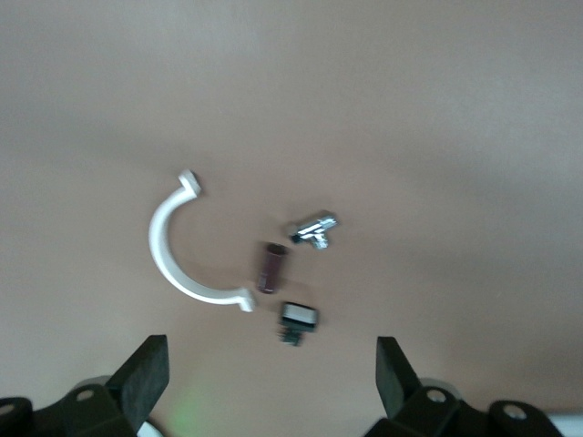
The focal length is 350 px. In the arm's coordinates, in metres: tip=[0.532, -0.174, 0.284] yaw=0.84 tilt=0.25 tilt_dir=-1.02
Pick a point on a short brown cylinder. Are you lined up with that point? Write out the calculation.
Short brown cylinder: at (276, 252)
Spot straight below the gripper: (302, 196)
Error right in the image ≈ -0.033 m
Error up in the image ≈ -0.068 m
Image right, in the arm's axes = (cos(yaw), sin(yaw)) = (cos(0.84), sin(0.84)) = (0.667, 0.745)
Image up, in the arm's axes = (-sin(yaw), cos(yaw)) = (-0.745, 0.667)
Move = error right × image right + error up × image up = -0.033 × (0.667, 0.745) + (-0.068) × (-0.745, 0.667) = (0.029, -0.070) m
Target = tip + move = (0.532, -0.174) + (0.029, -0.070) = (0.561, -0.244) m
Distance to move = √(0.029² + (-0.070)²) = 0.076 m
Lined up (within 0.02 m)? 0.076 ≥ 0.02, so no
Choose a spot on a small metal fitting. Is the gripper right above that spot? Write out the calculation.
Small metal fitting: at (312, 231)
Spot straight below the gripper: (302, 196)
Error right in the image ≈ 0.013 m
Error up in the image ≈ -0.040 m
Image right, in the arm's axes = (cos(yaw), sin(yaw)) = (cos(0.84), sin(0.84)) = (0.667, 0.745)
Image up, in the arm's axes = (-sin(yaw), cos(yaw)) = (-0.745, 0.667)
Move = error right × image right + error up × image up = 0.013 × (0.667, 0.745) + (-0.040) × (-0.745, 0.667) = (0.038, -0.017) m
Target = tip + move = (0.532, -0.174) + (0.038, -0.017) = (0.570, -0.191) m
Distance to move = √(0.038² + (-0.017)²) = 0.042 m
Lined up (within 0.02 m)? 0.042 ≥ 0.02, so no
